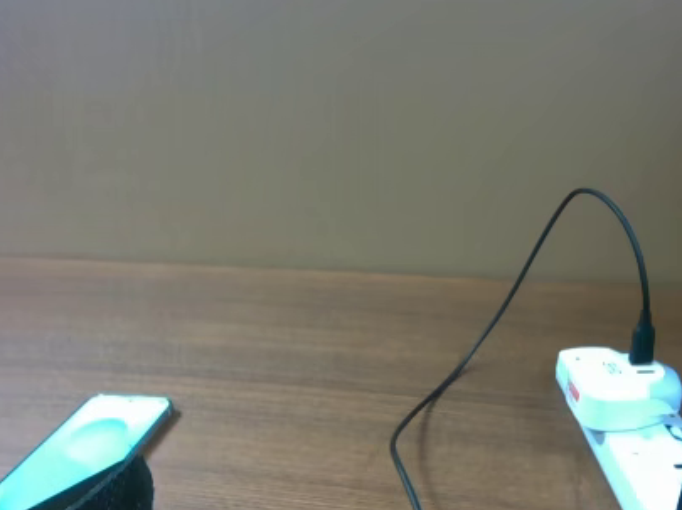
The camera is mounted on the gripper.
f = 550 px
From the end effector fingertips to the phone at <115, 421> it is 37.1 cm.
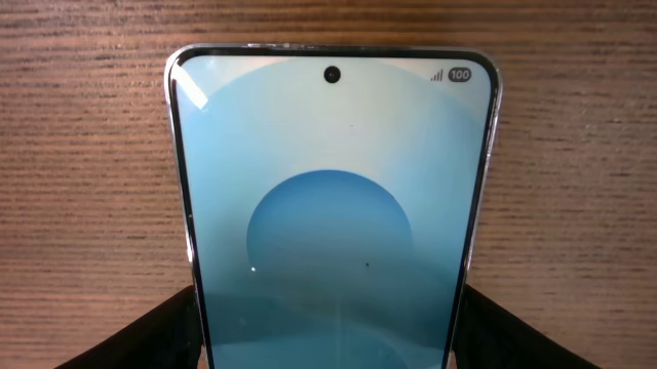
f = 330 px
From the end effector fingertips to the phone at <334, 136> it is 5.1 cm.
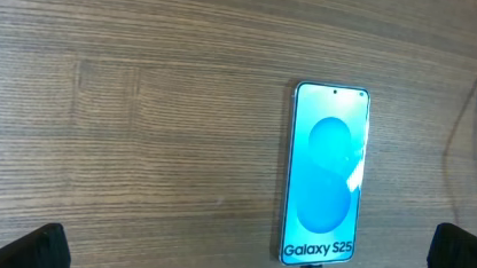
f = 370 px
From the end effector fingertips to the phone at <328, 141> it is 21.5 cm.
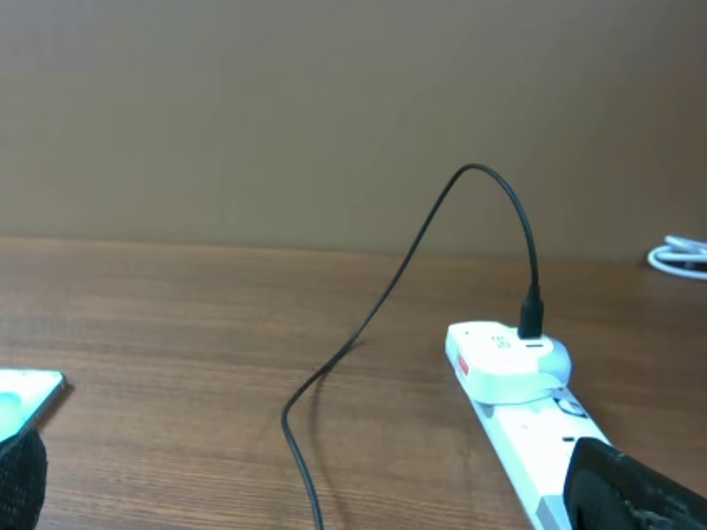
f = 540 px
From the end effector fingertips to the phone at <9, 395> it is 37.0 cm.
